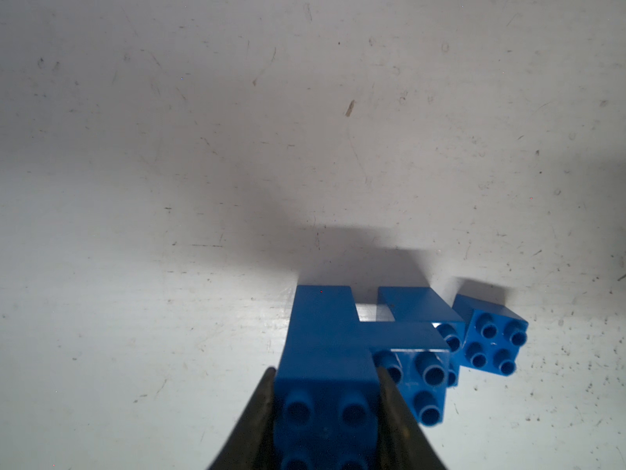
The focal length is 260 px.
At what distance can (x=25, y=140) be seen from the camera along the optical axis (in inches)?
5.66

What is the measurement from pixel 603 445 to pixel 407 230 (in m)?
0.194

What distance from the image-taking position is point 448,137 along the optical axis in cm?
13.6

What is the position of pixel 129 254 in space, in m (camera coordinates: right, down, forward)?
(-0.103, 0.010, 0.152)

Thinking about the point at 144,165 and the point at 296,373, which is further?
the point at 144,165

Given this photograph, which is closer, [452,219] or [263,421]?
[263,421]

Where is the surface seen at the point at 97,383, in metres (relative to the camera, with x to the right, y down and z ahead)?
(-0.131, 0.084, 0.167)

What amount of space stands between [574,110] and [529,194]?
46 millimetres

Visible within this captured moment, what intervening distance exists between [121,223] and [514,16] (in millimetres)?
230

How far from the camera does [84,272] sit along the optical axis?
155mm

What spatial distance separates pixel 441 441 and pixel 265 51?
9.57 inches

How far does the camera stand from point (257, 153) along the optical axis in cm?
14.1

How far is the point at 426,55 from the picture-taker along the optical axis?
0.427 ft

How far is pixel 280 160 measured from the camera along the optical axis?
0.465 feet

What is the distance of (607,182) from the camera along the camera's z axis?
5.44 inches

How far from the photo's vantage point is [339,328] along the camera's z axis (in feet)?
0.355

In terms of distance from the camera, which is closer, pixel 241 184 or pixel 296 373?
pixel 296 373
